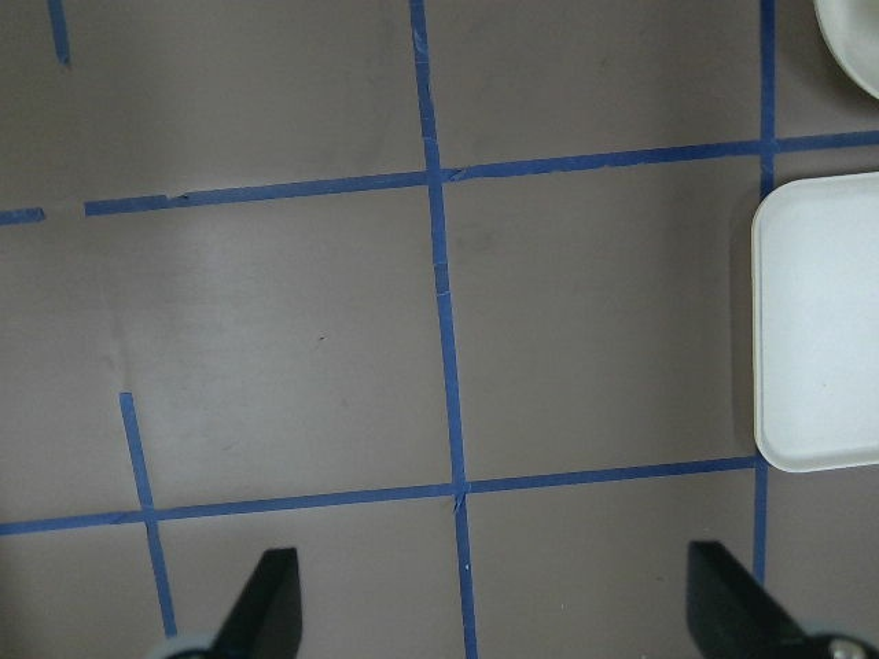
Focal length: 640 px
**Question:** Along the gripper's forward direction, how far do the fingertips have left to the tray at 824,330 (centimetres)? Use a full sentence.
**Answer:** The approach depth from the fingertips to the tray at 824,330 is about 32.6 centimetres.

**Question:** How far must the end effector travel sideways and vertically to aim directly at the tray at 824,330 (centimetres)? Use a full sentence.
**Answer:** Aiming the tool tip at the tray at 824,330 without moving forward requires 27.3 centimetres to the right and 2.5 centimetres up.

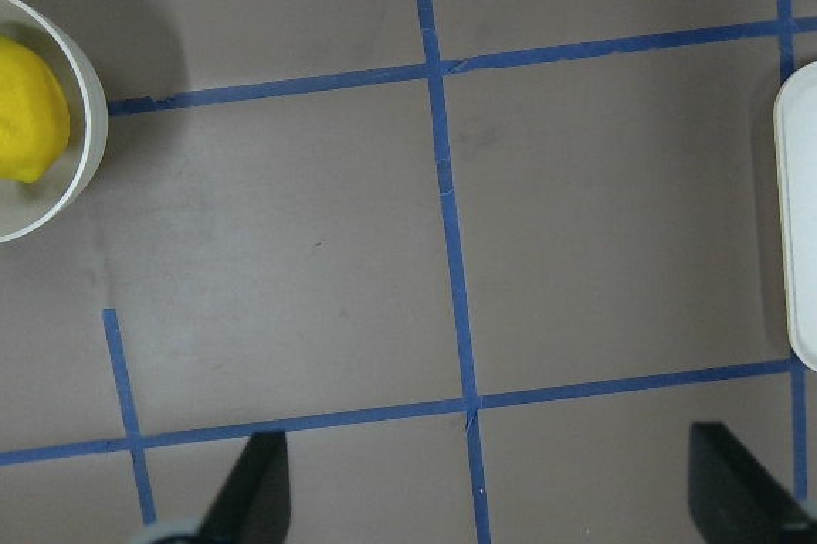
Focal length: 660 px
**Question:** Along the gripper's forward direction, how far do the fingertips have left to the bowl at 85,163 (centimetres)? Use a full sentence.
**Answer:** The approach depth from the fingertips to the bowl at 85,163 is about 22.5 centimetres.

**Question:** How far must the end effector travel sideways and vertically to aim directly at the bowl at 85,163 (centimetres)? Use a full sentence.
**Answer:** Aiming the tool tip at the bowl at 85,163 without moving forward requires 21.6 centimetres to the left and 5.9 centimetres up.

